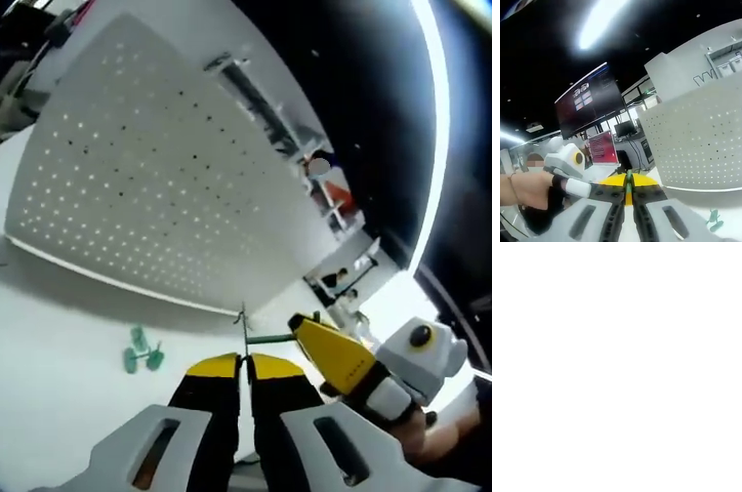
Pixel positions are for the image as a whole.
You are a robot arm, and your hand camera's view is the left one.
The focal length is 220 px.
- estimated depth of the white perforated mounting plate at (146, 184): 0.270 m
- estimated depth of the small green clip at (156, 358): 0.316 m
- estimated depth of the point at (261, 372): 0.083 m
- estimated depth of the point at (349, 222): 4.470 m
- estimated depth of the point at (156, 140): 0.234 m
